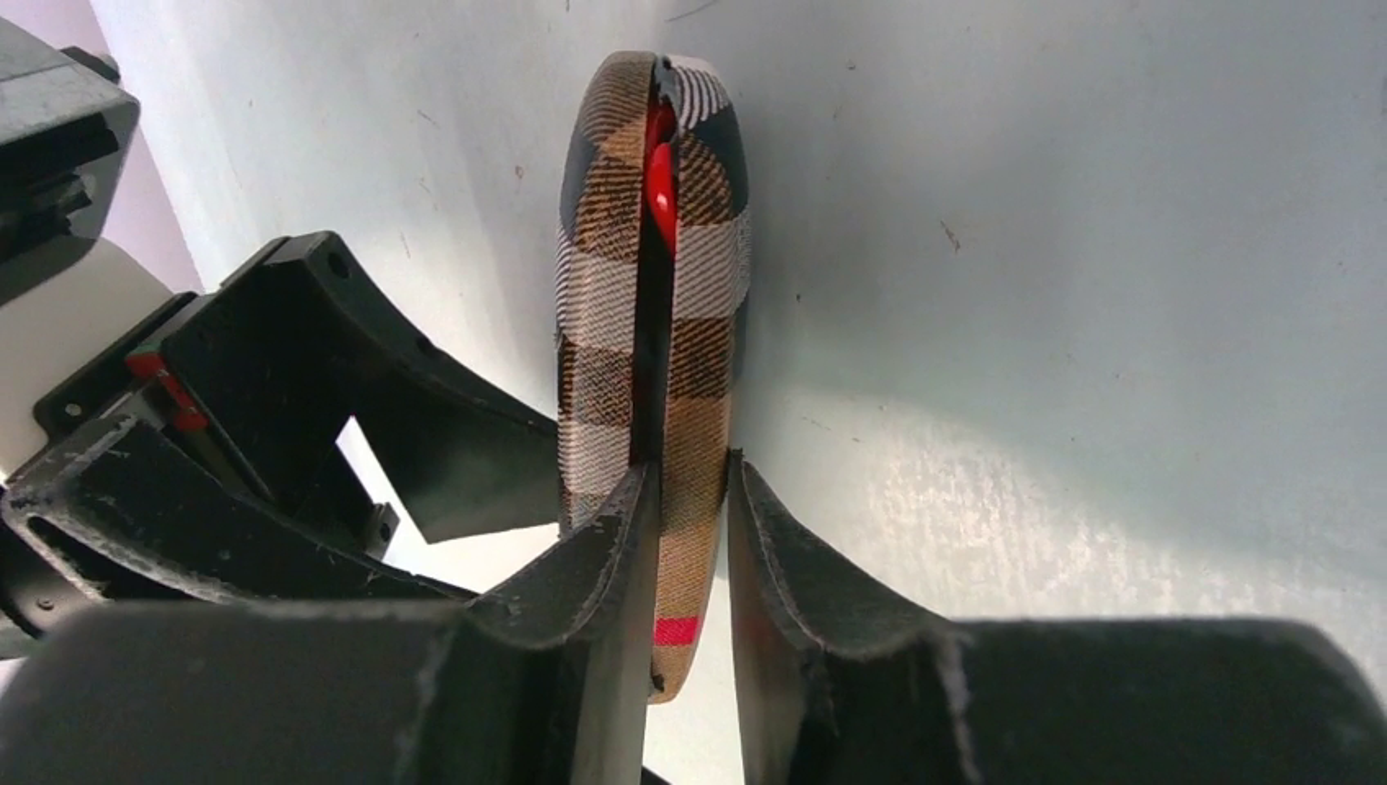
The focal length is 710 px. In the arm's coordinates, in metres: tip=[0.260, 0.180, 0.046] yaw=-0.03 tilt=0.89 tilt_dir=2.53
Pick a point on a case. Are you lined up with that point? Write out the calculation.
Case: at (704, 376)
Where the gripper would land, going straight down: (801, 415)
Gap right in the picture ≈ 0.008 m (measured parallel to the ground, though from here the point appears left of the landing spot)
Gap up in the picture ≈ 0.026 m
Picture right, in the arm's axes = (cos(yaw), sin(yaw)) = (cos(-0.03), sin(-0.03)) = (1.000, -0.030)
Picture up, in the arm's axes = (-sin(yaw), cos(yaw)) = (0.030, 1.000)
Move = gap right × picture right + gap up × picture up = 0.008 × (1.000, -0.030) + 0.026 × (0.030, 1.000) = (0.009, 0.026) m
New position = tip + move = (0.260, 0.180) + (0.009, 0.026) = (0.269, 0.206) m
Length of the move = √(0.009² + 0.026²) = 0.028 m
Lined up (within 0.02 m)? 0.028 ≥ 0.02, so no
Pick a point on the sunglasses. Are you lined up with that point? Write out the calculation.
Sunglasses: at (659, 183)
Where the gripper would land, going straight down: (801, 415)
Gap right in the picture ≈ 0.000 m
Gap up in the picture ≈ 0.060 m
Picture right, in the arm's axes = (cos(yaw), sin(yaw)) = (cos(-0.03), sin(-0.03)) = (1.000, -0.030)
Picture up, in the arm's axes = (-sin(yaw), cos(yaw)) = (0.030, 1.000)
Move = gap right × picture right + gap up × picture up = 0.000 × (1.000, -0.030) + 0.060 × (0.030, 1.000) = (0.002, 0.060) m
New position = tip + move = (0.260, 0.180) + (0.002, 0.060) = (0.262, 0.240) m
Length of the move = √(0.002² + 0.060²) = 0.060 m
Lined up (within 0.02 m)? 0.060 ≥ 0.02, so no
